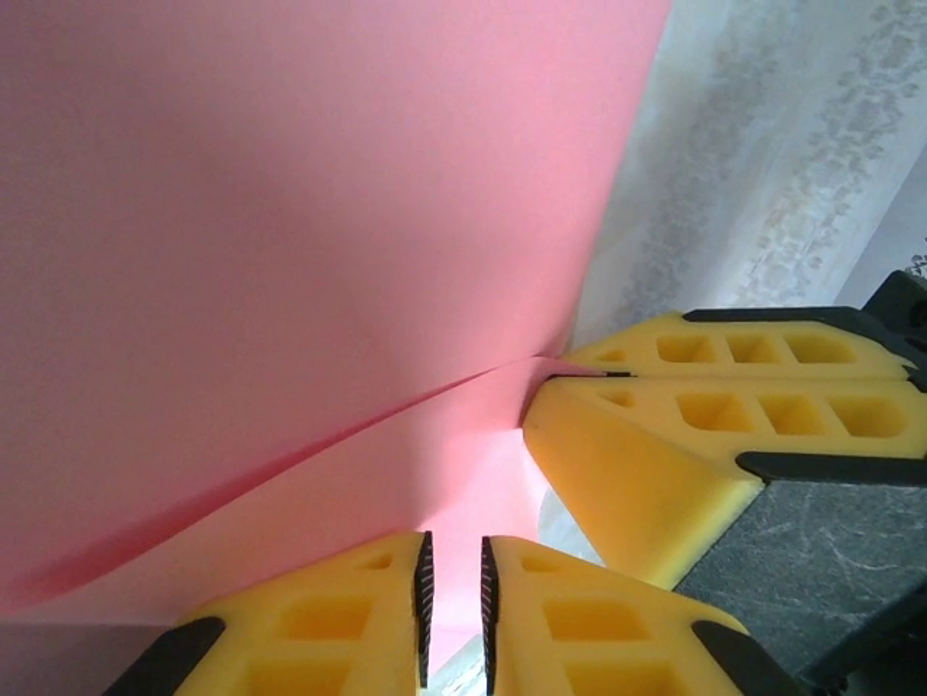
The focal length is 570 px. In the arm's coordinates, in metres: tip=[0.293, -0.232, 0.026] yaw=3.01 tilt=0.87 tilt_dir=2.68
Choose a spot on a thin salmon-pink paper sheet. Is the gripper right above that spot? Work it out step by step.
Thin salmon-pink paper sheet: at (291, 216)
Going straight down, the gripper lands at: (420, 529)
Gap right in the picture ≈ -0.011 m
Gap up in the picture ≈ 0.061 m
Picture right, in the arm's axes = (cos(yaw), sin(yaw)) = (cos(3.01), sin(3.01)) = (-0.991, 0.131)
Picture up, in the arm's axes = (-sin(yaw), cos(yaw)) = (-0.131, -0.991)
Move = gap right · picture right + gap up · picture up = -0.011 · (-0.991, 0.131) + 0.061 · (-0.131, -0.991) = (0.003, -0.062) m
Goal = tip + move = (0.293, -0.232) + (0.003, -0.062) = (0.296, -0.294) m
Distance to move = √(0.003² + (-0.062)²) = 0.062 m
Lined up (within 0.02 m)? 0.062 ≥ 0.02, so no
